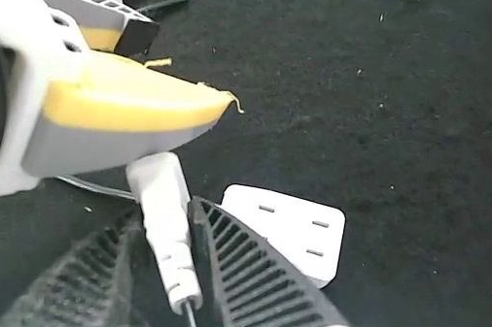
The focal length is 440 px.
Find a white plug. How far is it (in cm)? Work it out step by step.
Location: (157, 180)
Endpoints: (148, 156), (197, 305)
Span in the image = √((197 - 148)² + (305 - 156)²) = 157 px
True span ≈ 4.2 cm
Depth = focal length · true span / span in the image = 440 · 4.2 / 157 = 11.8 cm
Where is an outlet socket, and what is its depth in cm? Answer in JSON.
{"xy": [290, 230], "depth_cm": 17.4}
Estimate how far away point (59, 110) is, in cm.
9.5
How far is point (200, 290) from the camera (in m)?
0.116
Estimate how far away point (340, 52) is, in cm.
24.6
